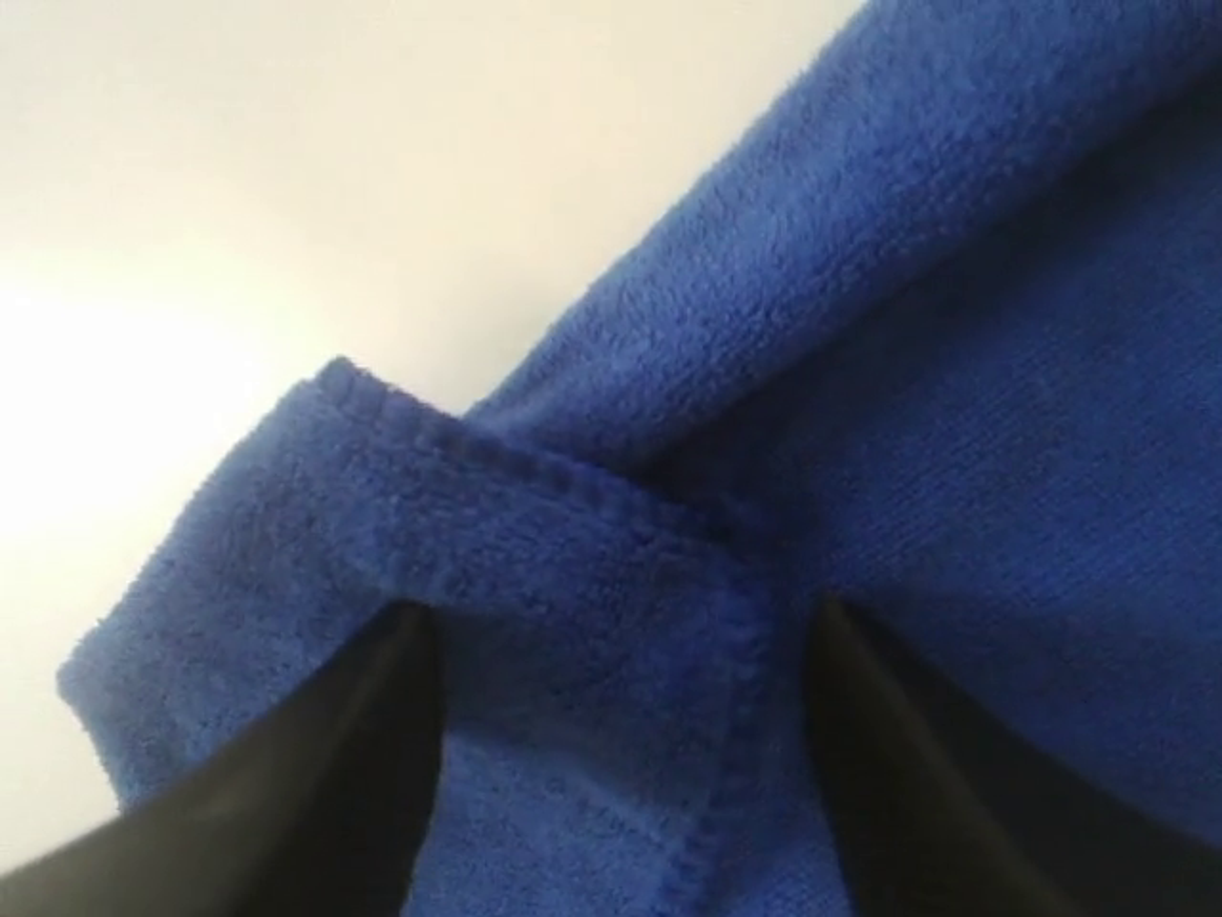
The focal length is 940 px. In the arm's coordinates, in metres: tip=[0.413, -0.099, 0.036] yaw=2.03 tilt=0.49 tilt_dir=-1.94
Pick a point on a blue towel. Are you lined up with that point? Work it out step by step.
Blue towel: at (902, 371)
Where the gripper would land: (620, 666)
Gap right in the image ≈ 0.033 m
Gap up in the image ≈ 0.038 m
Image right, in the arm's axes = (cos(yaw), sin(yaw)) = (cos(2.03), sin(2.03)) = (-0.443, 0.896)
Image up, in the arm's axes = (-sin(yaw), cos(yaw)) = (-0.896, -0.443)
Move = gap right × image right + gap up × image up = 0.033 × (-0.443, 0.896) + 0.038 × (-0.896, -0.443) = (-0.049, 0.013) m
New position = tip + move = (0.413, -0.099) + (-0.049, 0.013) = (0.364, -0.086) m
Length of the move = √((-0.049)² + 0.013²) = 0.051 m
Lined up (within 0.02 m)? 0.051 ≥ 0.02, so no
